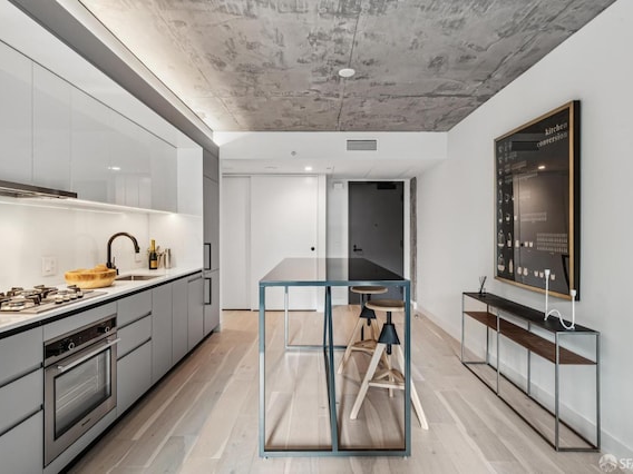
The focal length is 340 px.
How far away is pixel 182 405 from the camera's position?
8.07 ft

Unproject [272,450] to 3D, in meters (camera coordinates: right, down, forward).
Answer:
(-0.25, 1.20, 1.93)

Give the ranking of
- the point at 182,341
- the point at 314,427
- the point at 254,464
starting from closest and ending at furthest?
the point at 254,464
the point at 314,427
the point at 182,341

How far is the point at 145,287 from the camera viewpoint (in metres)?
2.46

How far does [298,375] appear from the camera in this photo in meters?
2.99

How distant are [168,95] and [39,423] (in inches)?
104

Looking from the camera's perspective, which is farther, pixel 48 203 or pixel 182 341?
pixel 182 341

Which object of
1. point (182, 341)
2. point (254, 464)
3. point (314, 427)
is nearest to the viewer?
point (254, 464)

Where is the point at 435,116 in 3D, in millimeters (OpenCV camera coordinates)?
(1301, -1325, 3732)

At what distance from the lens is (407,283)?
6.09ft

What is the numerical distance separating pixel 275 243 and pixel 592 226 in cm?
406

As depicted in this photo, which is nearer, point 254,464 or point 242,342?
point 254,464

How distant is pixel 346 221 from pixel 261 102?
118 inches

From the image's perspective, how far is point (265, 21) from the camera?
206 cm

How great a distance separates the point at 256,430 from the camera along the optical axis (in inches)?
84.5

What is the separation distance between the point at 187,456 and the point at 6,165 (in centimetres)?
175

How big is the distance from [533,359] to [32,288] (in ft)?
11.4

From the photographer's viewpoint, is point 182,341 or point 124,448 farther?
point 182,341

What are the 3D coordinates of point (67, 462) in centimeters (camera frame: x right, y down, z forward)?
(-124, 112, 170)

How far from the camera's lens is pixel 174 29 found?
6.94ft

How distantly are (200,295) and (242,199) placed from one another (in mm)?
2185

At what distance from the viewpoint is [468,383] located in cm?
282

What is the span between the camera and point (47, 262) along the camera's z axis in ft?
7.54
